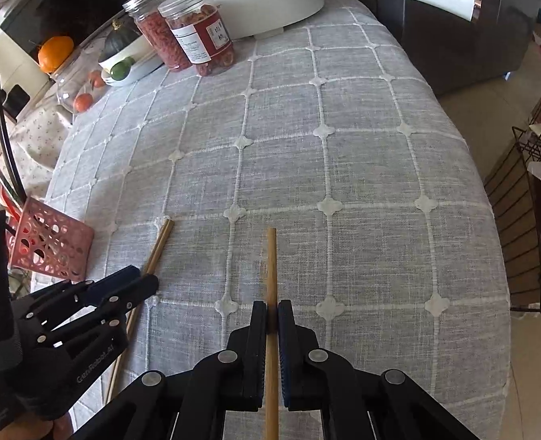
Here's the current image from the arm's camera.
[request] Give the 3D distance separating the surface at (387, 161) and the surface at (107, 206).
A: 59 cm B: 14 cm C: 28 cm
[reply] C
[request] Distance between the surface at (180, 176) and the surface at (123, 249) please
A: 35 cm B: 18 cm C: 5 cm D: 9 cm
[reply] D
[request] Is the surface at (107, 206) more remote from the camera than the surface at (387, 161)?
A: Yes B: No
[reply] A
